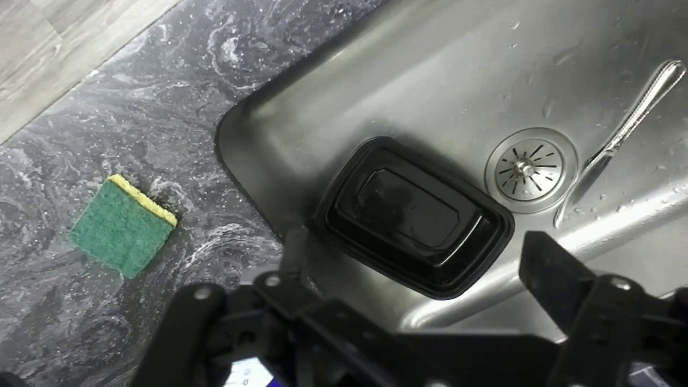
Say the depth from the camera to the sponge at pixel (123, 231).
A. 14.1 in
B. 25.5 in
A. 14.1 in

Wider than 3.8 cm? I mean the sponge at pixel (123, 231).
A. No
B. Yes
B. Yes

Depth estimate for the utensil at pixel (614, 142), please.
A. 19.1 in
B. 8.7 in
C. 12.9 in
A. 19.1 in

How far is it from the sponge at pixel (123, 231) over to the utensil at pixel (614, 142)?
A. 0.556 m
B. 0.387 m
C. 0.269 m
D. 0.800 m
A. 0.556 m

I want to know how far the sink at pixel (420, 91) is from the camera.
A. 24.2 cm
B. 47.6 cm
B. 47.6 cm

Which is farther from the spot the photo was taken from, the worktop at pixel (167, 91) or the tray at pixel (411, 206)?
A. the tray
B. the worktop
A. the tray

